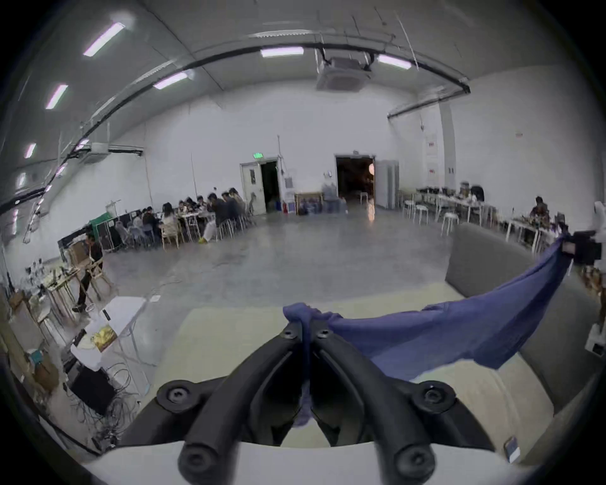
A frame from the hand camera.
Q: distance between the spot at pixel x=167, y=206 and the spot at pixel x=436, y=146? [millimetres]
9491 millimetres
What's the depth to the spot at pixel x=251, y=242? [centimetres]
393.4 centimetres
